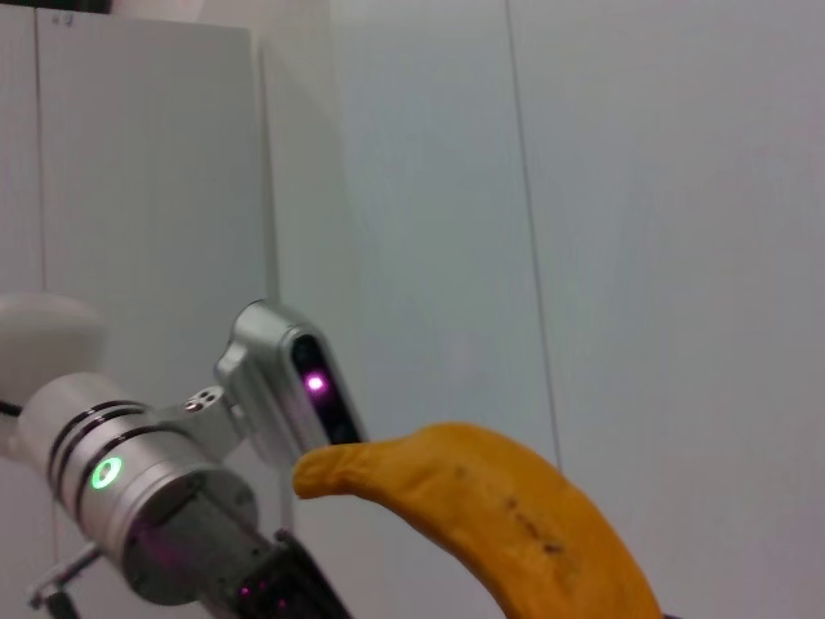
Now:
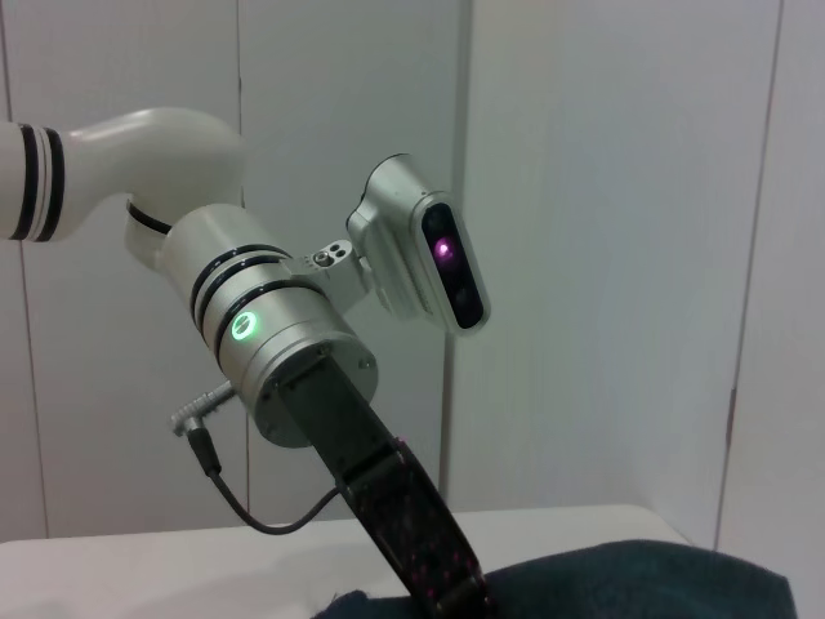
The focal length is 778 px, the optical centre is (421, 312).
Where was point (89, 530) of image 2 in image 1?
out of view
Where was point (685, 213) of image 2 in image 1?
[498, 402]
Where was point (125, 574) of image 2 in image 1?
out of view
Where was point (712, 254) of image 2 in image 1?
[528, 432]
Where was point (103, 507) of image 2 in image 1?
out of view
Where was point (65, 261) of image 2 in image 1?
out of view
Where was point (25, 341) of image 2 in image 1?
out of view
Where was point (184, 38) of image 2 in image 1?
out of view
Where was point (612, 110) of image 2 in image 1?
[421, 328]
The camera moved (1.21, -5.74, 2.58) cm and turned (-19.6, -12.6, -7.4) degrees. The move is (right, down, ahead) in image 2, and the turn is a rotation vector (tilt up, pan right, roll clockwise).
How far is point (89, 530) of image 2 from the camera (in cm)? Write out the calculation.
In image 1: out of view, so can't triangulate
Depth: about 149.9 cm
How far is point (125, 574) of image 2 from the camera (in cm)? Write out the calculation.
In image 1: out of view, so can't triangulate
Depth: about 63.1 cm
